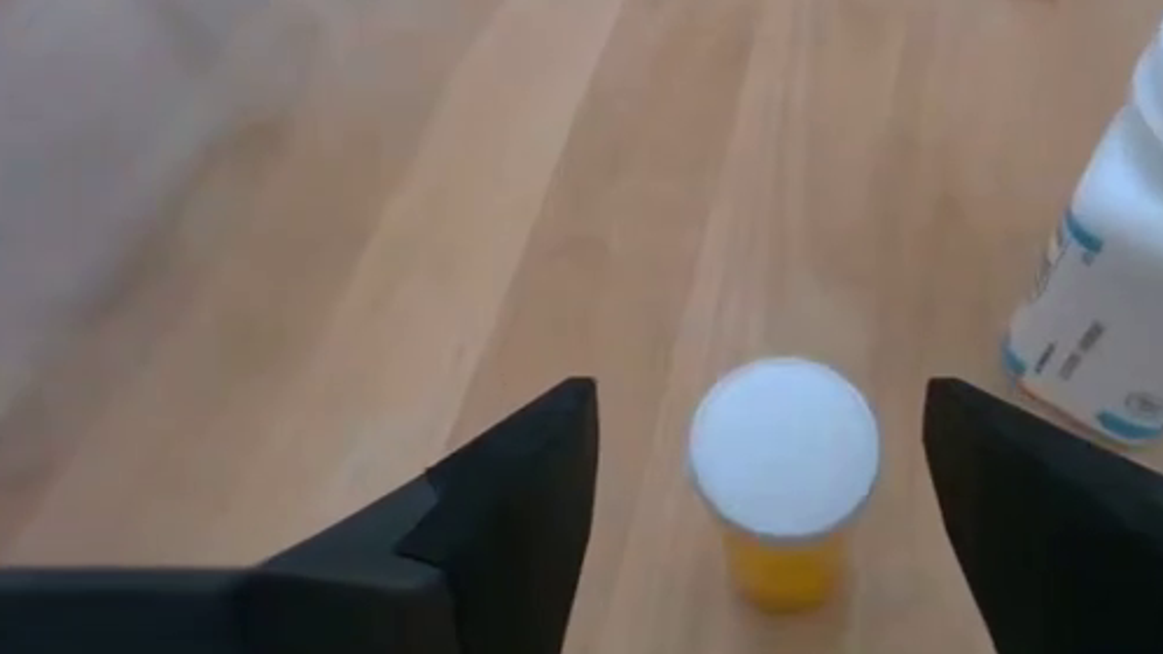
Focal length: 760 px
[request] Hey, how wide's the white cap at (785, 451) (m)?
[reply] 0.027
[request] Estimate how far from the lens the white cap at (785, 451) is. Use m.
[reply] 0.107
